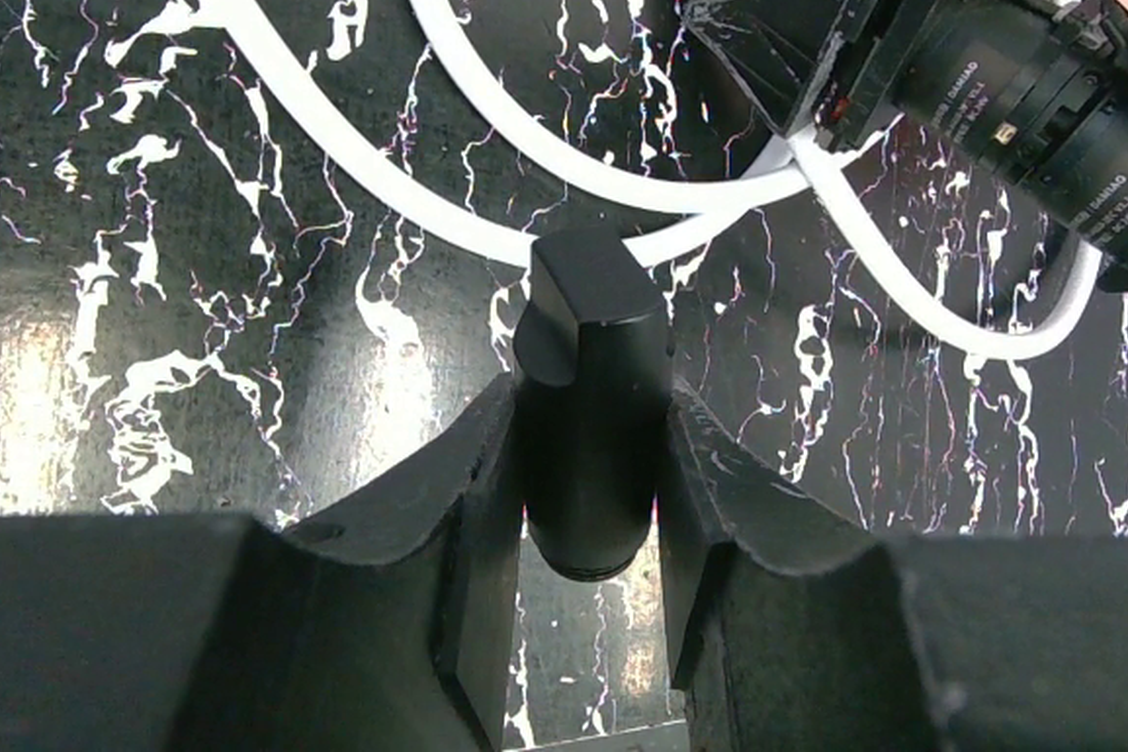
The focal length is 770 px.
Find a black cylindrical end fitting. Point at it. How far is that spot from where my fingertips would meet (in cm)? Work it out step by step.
Where the fingertips would meet: pixel (589, 389), depth ≈ 14.9 cm
Black cylindrical end fitting: pixel (593, 350), depth ≈ 10.3 cm
Forward = object depth - fingertip depth = 10.3 - 14.9 = -4.6 cm
Right of the fingertips ≈ 0.1 cm
Down from the fingertips ≈ -1.1 cm
Straight-line distance = √(forward² + right² + down²) = √((-4.6)² + 0.1² + (-1.1)²) = 4.7 cm
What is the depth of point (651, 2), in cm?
35.7
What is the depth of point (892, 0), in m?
0.26
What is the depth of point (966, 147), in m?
0.27
